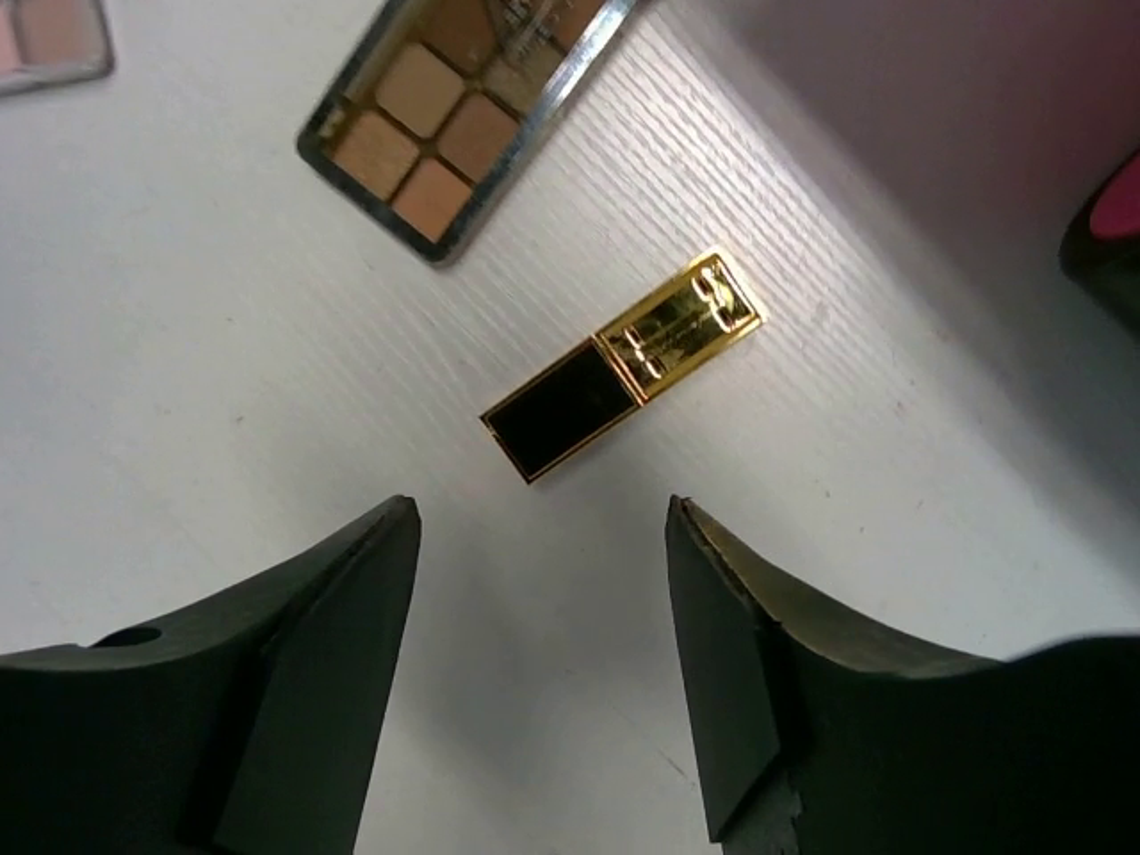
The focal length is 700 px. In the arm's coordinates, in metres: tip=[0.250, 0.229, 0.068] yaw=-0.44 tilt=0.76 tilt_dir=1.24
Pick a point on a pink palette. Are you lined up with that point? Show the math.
Pink palette: at (54, 40)
Spot straight below the gripper: (567, 472)
Gap right in the image ≈ -0.145 m
Gap up in the image ≈ 0.120 m
Image right, in the arm's axes = (cos(yaw), sin(yaw)) = (cos(-0.44), sin(-0.44)) = (0.905, -0.426)
Image up, in the arm's axes = (-sin(yaw), cos(yaw)) = (0.426, 0.905)
Move = gap right × image right + gap up × image up = -0.145 × (0.905, -0.426) + 0.120 × (0.426, 0.905) = (-0.080, 0.170) m
Target = tip + move = (0.250, 0.229) + (-0.080, 0.170) = (0.170, 0.399) m
Distance to move = √((-0.080)² + 0.170²) = 0.188 m
Lined up (within 0.02 m)? 0.188 ≥ 0.02, so no
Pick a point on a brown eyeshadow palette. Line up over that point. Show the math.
Brown eyeshadow palette: at (453, 88)
Spot straight below the gripper: (567, 472)
Gap right in the image ≈ -0.031 m
Gap up in the image ≈ 0.103 m
Image right, in the arm's axes = (cos(yaw), sin(yaw)) = (cos(-0.44), sin(-0.44)) = (0.905, -0.426)
Image up, in the arm's axes = (-sin(yaw), cos(yaw)) = (0.426, 0.905)
Move = gap right × image right + gap up × image up = -0.031 × (0.905, -0.426) + 0.103 × (0.426, 0.905) = (0.016, 0.106) m
Target = tip + move = (0.250, 0.229) + (0.016, 0.106) = (0.266, 0.335) m
Distance to move = √(0.016² + 0.106²) = 0.107 m
Lined up to begin with (within 0.02 m)? 0.107 ≥ 0.02, so no
